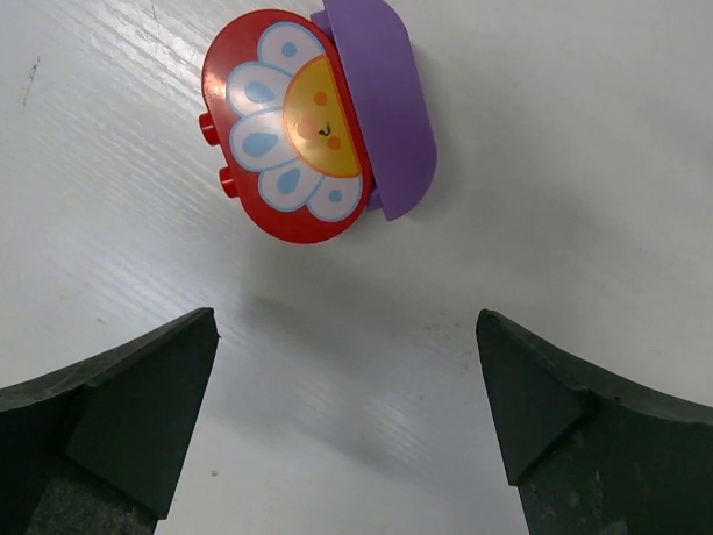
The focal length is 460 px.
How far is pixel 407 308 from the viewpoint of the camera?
17.0 centimetres

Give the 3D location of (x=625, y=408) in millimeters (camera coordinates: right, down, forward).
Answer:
(41, 22, 69)

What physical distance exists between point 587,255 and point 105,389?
15.6 centimetres

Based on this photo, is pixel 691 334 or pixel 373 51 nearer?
pixel 373 51

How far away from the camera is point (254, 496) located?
0.19 meters

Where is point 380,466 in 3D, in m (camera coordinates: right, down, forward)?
(0.010, 0.083, 0.190)

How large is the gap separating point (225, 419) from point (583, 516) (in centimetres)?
14.0

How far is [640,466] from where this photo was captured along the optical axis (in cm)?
6.1

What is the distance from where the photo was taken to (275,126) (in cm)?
12.0

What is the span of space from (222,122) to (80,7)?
2.75 inches

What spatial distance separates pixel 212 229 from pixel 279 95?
62mm

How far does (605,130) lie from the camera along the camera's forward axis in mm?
152

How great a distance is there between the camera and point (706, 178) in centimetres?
15.6

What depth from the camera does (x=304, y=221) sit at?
0.13 m

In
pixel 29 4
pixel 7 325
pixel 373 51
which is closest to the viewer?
pixel 373 51

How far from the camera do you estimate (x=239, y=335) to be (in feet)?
0.57

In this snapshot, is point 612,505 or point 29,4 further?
point 29,4

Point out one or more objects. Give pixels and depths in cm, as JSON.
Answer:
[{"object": "round red lego", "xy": [285, 132], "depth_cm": 12.0}, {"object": "white table", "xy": [585, 218], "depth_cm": 16.0}, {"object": "purple lego", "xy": [382, 97], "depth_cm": 11.8}]
